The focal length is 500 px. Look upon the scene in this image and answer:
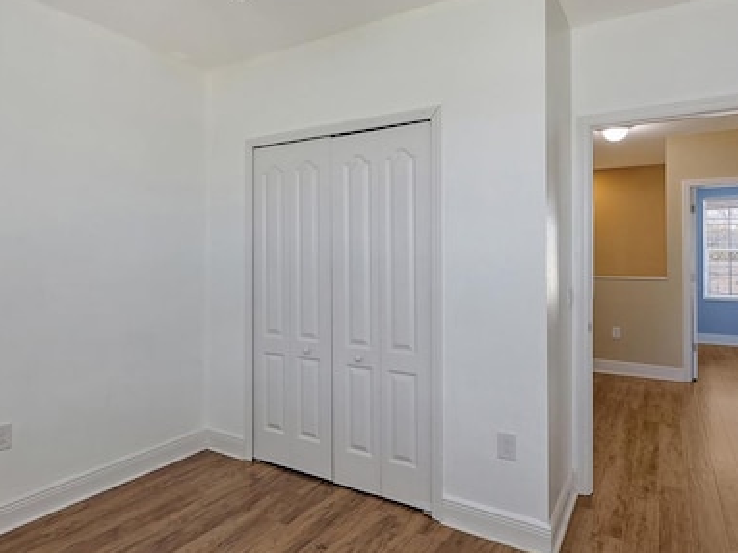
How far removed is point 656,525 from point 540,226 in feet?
5.40

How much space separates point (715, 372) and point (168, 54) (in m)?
6.79

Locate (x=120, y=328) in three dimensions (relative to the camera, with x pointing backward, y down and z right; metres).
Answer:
(-2.84, 0.31, -1.51)

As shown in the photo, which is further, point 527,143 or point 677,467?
point 677,467

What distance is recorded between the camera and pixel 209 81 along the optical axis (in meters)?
3.45

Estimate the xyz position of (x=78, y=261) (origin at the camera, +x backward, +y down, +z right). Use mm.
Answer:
(-2599, -86, -1630)

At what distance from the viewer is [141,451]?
9.77 ft

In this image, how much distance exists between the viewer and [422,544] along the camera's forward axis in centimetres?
245

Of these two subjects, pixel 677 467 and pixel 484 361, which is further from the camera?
pixel 677 467

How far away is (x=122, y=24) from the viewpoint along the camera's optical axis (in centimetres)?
267

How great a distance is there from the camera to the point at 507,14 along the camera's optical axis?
2.50 meters

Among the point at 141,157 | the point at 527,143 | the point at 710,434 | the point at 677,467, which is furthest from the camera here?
the point at 710,434

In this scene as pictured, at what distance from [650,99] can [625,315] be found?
12.9 feet

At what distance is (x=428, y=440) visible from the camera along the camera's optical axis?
9.00 ft

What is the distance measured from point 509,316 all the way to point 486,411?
1.60 feet

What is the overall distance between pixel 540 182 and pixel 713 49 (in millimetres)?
1212

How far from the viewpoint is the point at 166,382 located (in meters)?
3.17

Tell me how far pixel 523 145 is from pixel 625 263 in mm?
5159

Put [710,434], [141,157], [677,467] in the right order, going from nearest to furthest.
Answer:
[141,157] < [677,467] < [710,434]

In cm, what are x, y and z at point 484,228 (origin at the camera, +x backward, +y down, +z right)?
(-256, -24, 55)

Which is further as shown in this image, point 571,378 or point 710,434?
point 710,434

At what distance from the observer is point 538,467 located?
2.46 metres

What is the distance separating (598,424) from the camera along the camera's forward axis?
433cm
